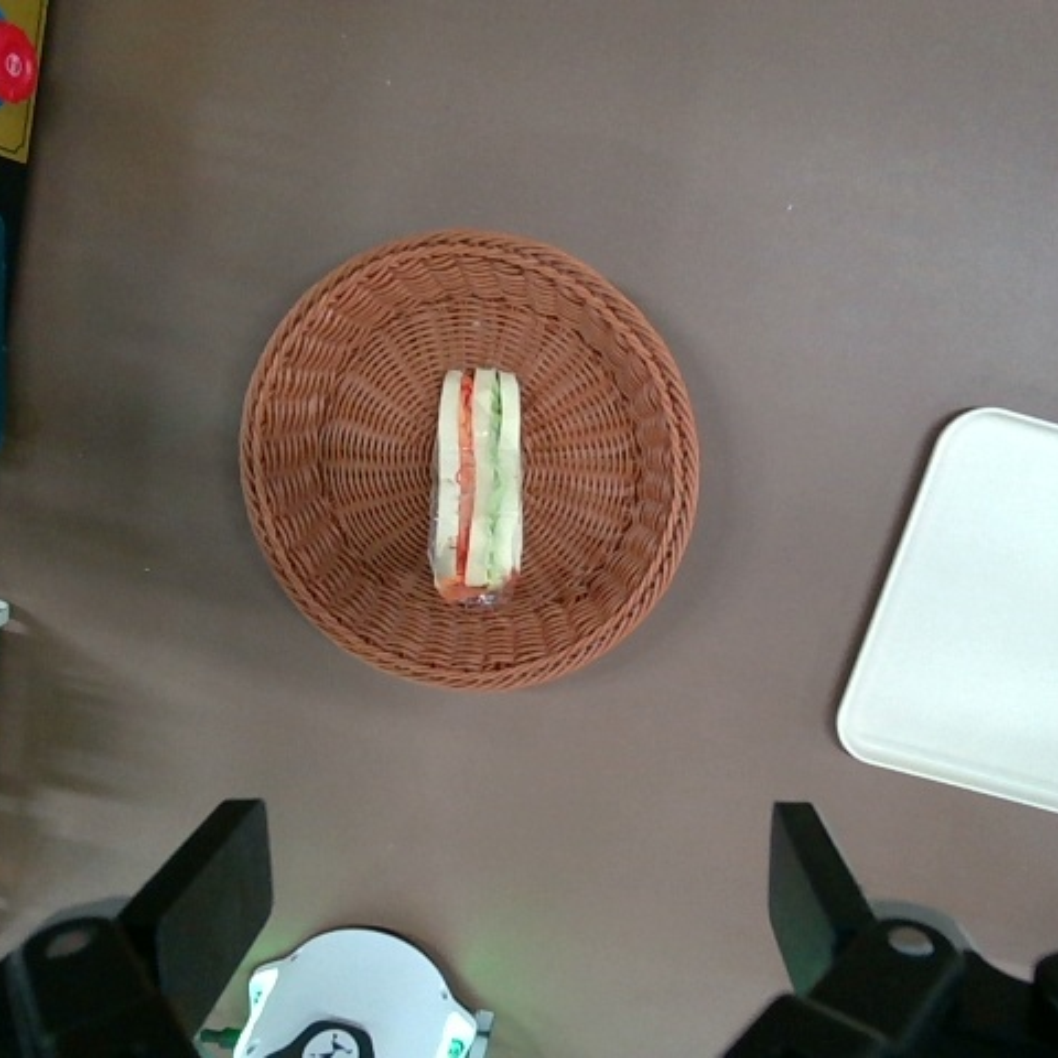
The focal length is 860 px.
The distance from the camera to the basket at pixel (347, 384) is 57.3 centimeters.
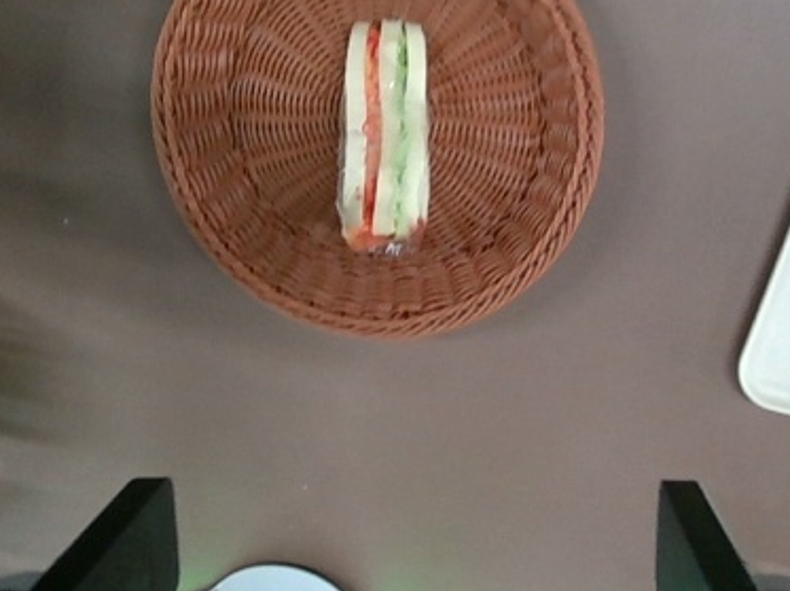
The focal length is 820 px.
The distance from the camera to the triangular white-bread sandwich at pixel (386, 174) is 48.5 centimeters.
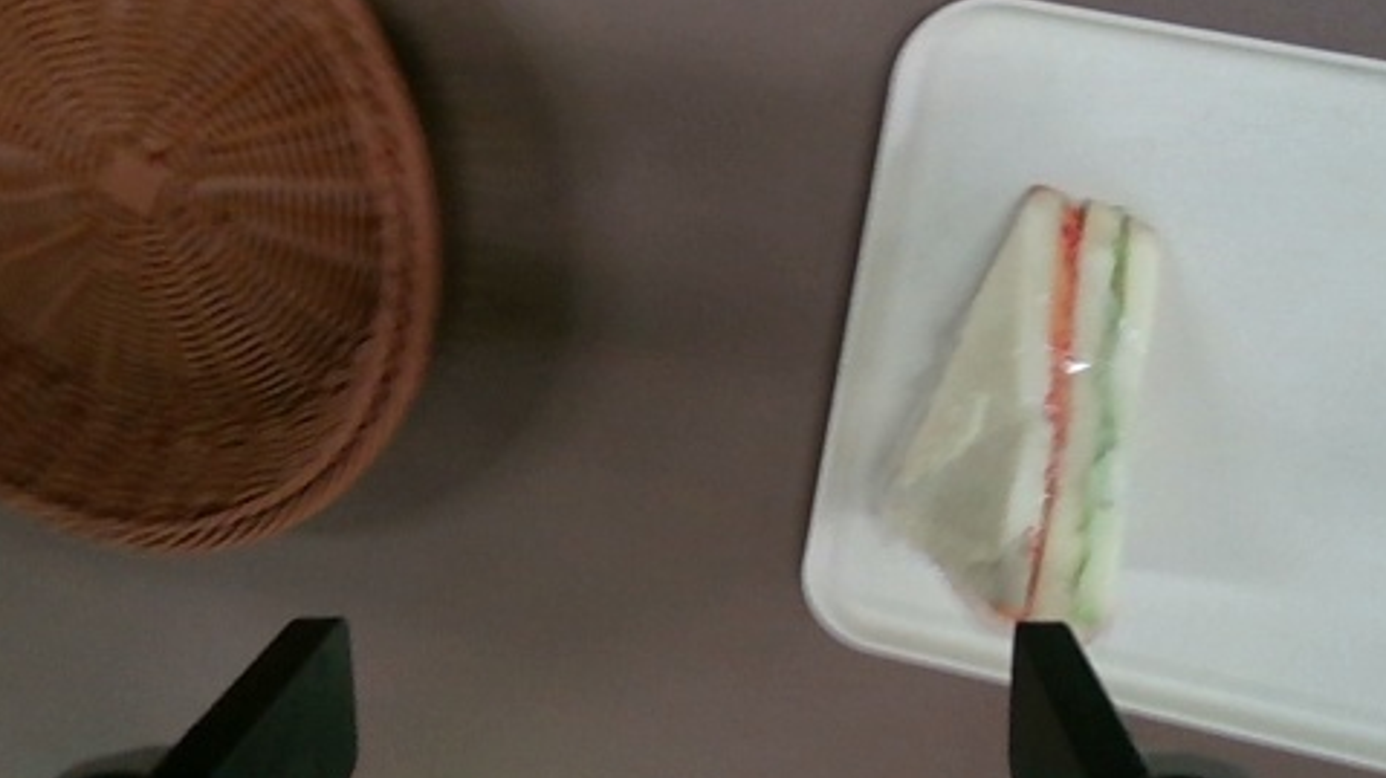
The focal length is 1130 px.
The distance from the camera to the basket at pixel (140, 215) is 45.6 centimeters.
